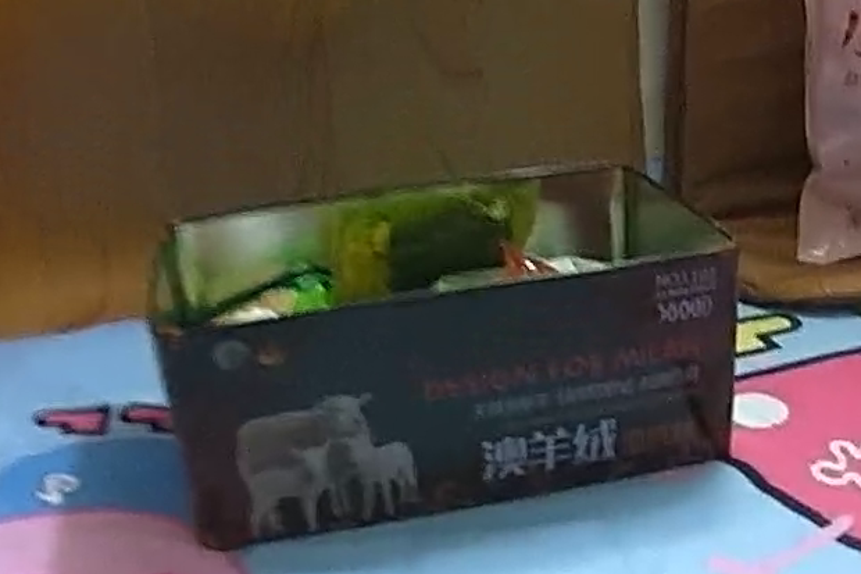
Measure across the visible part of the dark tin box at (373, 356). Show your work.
Real span: about 20.0 cm
Opposite edges: (167, 392), (733, 294)
Span in pixels = sqrt((733 - 167)^2 + (392 - 294)^2) = 574 px
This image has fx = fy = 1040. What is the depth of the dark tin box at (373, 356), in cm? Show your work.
Distance from the camera = focal length * real span / span in pixels = 1040 * 20.0 / 574 = 36.2 cm
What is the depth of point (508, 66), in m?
0.564
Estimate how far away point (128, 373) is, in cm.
50.6
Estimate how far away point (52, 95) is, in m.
0.543
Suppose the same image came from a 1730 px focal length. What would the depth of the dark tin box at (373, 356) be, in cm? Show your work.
Distance from the camera = focal length * real span / span in pixels = 1730 * 20.0 / 574 = 60.3 cm
